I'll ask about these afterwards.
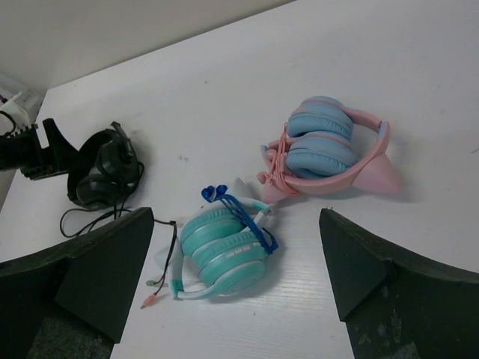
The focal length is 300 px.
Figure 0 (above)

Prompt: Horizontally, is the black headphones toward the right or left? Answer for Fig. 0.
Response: left

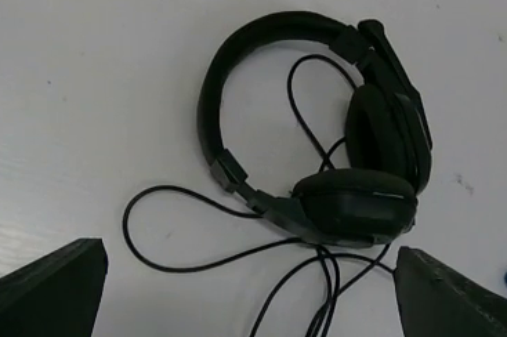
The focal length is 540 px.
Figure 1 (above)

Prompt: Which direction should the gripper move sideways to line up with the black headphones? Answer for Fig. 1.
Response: right

